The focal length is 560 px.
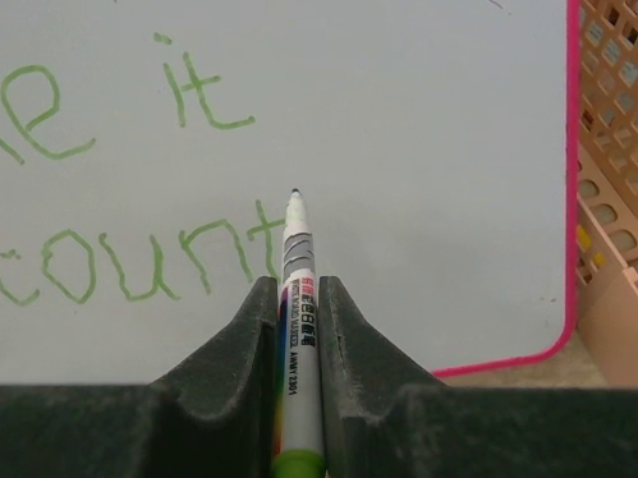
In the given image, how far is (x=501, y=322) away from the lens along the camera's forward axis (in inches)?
13.08

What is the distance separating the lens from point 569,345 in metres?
0.373

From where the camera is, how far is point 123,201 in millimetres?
292

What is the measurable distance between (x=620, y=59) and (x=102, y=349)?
1.251 feet

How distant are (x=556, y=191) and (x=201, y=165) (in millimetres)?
189

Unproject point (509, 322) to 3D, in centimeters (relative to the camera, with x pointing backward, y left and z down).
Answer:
(-33.2, -11.3, 5.0)

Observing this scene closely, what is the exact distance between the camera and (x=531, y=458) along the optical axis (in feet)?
0.107

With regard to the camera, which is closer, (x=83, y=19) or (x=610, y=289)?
(x=83, y=19)

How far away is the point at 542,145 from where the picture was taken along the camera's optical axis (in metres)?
0.289

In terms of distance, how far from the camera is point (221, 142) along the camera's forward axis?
0.926 feet

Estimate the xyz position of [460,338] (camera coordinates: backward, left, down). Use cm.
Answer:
(-33.6, -8.5, 5.9)

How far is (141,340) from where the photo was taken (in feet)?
1.070

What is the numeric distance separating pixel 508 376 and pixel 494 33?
0.218 meters

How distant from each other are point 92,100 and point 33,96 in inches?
1.14

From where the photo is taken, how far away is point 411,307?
0.325 m

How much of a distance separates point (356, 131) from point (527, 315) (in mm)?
152

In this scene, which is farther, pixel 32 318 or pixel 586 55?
pixel 586 55

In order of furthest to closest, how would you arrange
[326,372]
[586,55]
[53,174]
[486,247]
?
[586,55], [486,247], [53,174], [326,372]

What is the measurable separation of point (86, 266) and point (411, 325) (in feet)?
0.620

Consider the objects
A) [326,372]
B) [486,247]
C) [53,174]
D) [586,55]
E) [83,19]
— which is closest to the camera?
[326,372]

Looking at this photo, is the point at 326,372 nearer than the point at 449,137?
Yes

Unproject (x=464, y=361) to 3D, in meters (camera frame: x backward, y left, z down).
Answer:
(-0.342, -0.089, 0.075)

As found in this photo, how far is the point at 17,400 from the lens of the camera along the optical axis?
34mm
